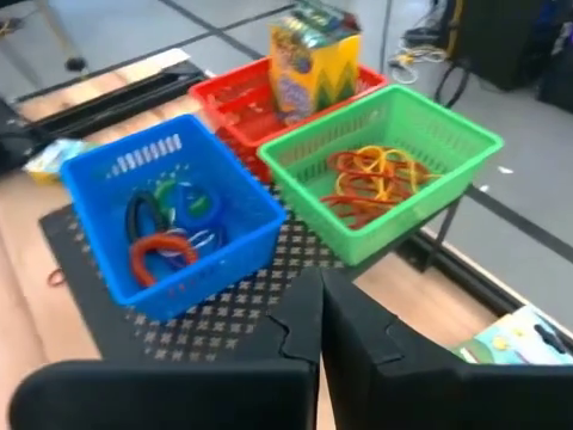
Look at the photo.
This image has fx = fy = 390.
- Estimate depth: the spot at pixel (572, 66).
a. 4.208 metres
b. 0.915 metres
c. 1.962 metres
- c
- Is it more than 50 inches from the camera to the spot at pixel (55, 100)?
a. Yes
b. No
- b
